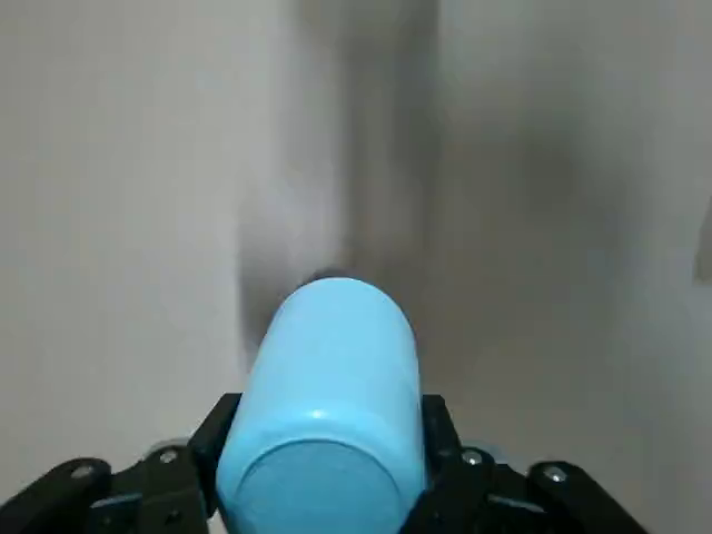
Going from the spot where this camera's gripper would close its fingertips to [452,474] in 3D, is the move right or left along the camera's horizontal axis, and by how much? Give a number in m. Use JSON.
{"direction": "right", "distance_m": 0.030}

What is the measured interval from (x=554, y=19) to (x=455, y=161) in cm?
7.0

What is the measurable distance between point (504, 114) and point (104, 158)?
181 mm

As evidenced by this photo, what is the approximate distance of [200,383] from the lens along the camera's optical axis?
0.214 metres

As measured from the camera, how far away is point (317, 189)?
0.641 feet

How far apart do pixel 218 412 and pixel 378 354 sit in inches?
2.06

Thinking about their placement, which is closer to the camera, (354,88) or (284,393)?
(284,393)

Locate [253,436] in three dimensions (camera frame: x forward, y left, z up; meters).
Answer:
(0.108, 0.026, -0.041)

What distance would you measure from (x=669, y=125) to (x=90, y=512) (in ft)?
0.795

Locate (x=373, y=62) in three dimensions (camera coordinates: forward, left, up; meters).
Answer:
(0.185, -0.007, 0.091)

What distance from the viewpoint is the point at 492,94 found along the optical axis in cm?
18.5

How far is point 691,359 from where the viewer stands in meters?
0.201

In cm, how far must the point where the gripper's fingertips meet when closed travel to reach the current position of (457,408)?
8.0

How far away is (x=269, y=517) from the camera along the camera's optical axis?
10.8 centimetres

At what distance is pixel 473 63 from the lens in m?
0.184

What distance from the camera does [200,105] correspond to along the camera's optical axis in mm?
191

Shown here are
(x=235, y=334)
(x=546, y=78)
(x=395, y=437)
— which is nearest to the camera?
(x=395, y=437)

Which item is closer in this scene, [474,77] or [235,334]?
[474,77]

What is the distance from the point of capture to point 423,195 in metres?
0.194

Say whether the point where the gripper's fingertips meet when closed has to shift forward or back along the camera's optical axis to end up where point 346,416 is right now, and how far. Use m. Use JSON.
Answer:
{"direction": "back", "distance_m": 0.048}

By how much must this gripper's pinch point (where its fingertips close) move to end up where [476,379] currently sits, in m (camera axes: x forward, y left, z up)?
(0.051, -0.065, -0.001)

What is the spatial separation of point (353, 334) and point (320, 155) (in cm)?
9.0

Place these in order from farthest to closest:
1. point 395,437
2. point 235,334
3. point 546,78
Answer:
point 235,334 > point 546,78 > point 395,437

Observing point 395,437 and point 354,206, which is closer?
point 395,437

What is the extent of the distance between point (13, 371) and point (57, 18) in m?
0.169

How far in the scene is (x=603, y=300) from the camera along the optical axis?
198mm

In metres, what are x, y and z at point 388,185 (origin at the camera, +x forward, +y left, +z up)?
(0.194, -0.014, 0.039)
